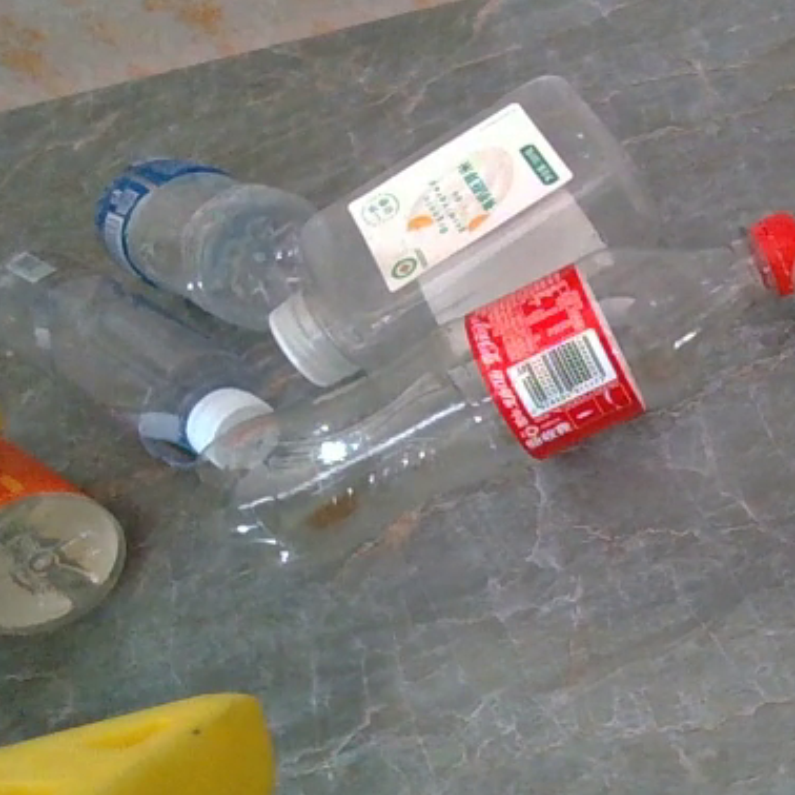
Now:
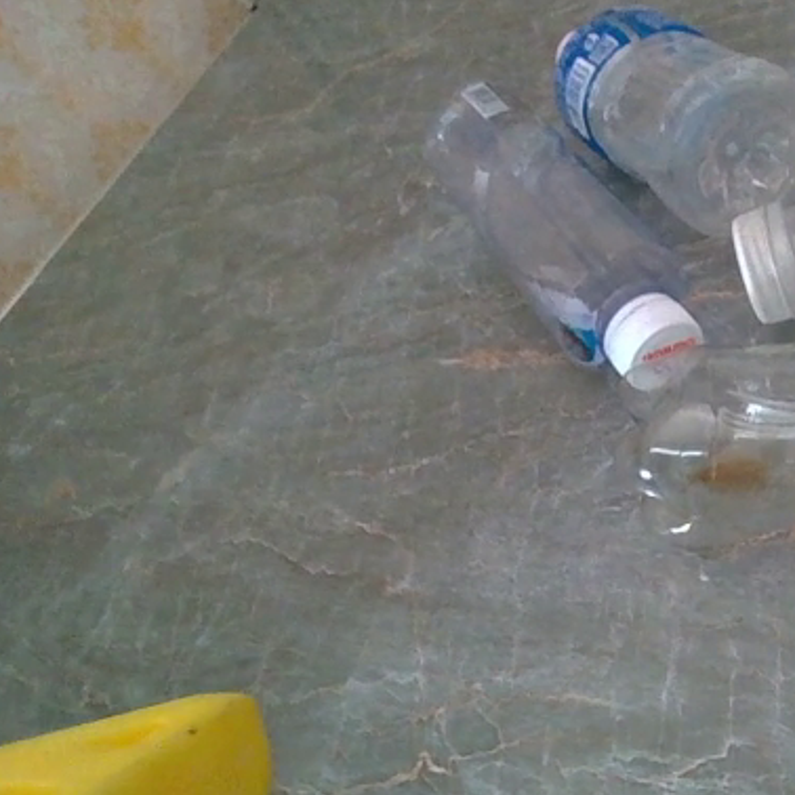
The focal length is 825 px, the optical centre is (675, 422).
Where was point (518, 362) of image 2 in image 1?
[134, 484]
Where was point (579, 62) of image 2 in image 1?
[109, 216]
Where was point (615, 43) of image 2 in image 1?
[135, 194]
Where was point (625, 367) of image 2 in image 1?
[211, 454]
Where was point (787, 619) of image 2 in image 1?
[394, 603]
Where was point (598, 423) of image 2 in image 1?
[215, 511]
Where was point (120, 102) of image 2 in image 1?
out of view
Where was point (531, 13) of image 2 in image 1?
[78, 175]
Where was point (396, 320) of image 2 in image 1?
hidden
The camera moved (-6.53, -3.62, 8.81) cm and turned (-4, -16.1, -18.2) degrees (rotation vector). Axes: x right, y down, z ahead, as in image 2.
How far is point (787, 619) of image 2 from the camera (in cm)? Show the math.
Match in image 1: (394, 603)
Lens distortion: small
Corrected for the turn = (394, 603) rotated by (4, 16.1, 18.2) degrees = (604, 481)
Disparity in x = 604 − 787 = -183 px
Pixels from centre = 604 − 675 = -71 px
Depth = (focal length × move right − pixels from centre × move ahead) / disparity = (825 × (-6.53) − (-71) × 8.81) / (-183) = (-5387.25 − (-625.51)) / (-183) = -4761.74 / (-183) = 26.0 cm
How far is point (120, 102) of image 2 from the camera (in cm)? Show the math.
Match in image 1: out of view, so can't triangulate
Depth by eye ≈ 63.1 cm
